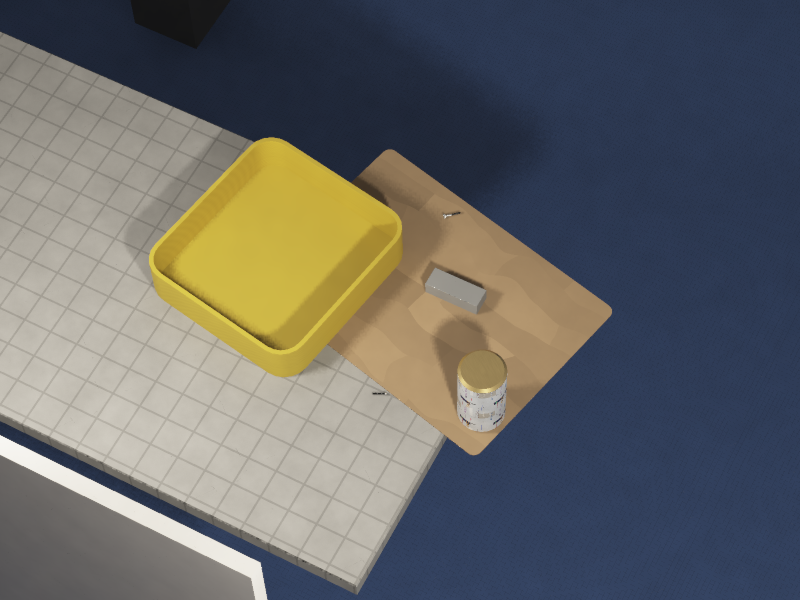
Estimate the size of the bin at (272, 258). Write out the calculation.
True size ≈ 29.3 cm
Edge pixels: (208, 331), (344, 179)
Size in the image = sqrt((344 - 208)^2 + (331 - 179)^2) = 204 px
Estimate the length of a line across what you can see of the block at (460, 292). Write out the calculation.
True size ≈ 8.4 cm
Edge pixels: (428, 278), (482, 302)
Size in the image = sqrt((482 - 428)^2 + (302 - 278)^2) = 59 px
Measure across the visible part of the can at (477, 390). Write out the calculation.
True size ≈ 6.4 cm
Edge pixels: (457, 390), (505, 390)
Size in the image = 505 - 457 = 48 px
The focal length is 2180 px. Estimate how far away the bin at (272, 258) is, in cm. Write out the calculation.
Distance from the camera = focal length * true size / size in the image = 2180 * 29.3 / 204 = 313.1 cm
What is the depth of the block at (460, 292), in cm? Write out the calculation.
Distance from the camera = focal length * true size / size in the image = 2180 * 8.4 / 59 = 310.4 cm
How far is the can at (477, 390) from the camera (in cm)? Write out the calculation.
Distance from the camera = focal length * true size / size in the image = 2180 * 6.4 / 48 = 290.7 cm
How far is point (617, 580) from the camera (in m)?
3.874
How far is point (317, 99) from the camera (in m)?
4.410
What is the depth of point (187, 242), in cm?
312.6
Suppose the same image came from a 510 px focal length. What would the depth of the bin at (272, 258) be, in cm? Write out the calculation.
Distance from the camera = focal length * true size / size in the image = 510 * 29.3 / 204 = 73.2 cm
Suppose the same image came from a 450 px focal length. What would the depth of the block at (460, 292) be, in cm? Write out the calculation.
Distance from the camera = focal length * true size / size in the image = 450 * 8.4 / 59 = 64.1 cm
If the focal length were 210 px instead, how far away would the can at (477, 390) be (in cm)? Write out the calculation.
Distance from the camera = focal length * true size / size in the image = 210 * 6.4 / 48 = 28.0 cm
